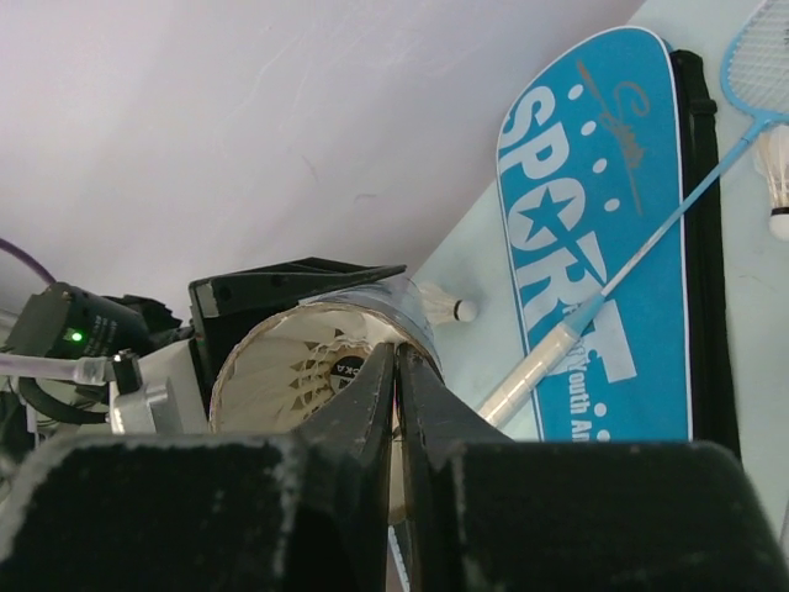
From the wrist camera view, is the white shuttlecock located at [771, 157] on the gripper's left side?
A. No
B. Yes
Answer:
A.
Is the black tube located at [40, 400] less than 20 inches away from the gripper tips or not?
A. Yes
B. No
Answer:
A.
Estimate how much forward motion is left before the fingertips come level with the white shuttlecock located at [771, 157].
A. 19.3 inches
B. 10.4 inches
Answer:
B.
